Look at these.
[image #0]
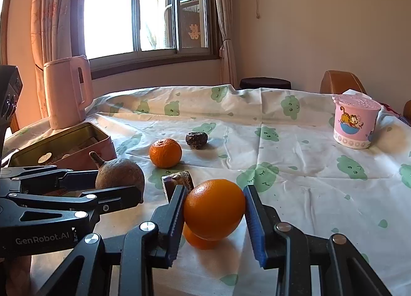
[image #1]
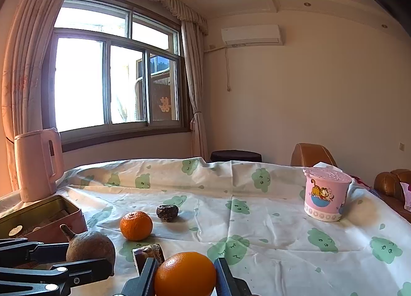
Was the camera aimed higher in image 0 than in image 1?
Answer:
no
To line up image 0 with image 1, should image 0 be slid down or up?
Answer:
down
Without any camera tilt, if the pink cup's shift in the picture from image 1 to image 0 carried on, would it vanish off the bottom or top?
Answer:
top
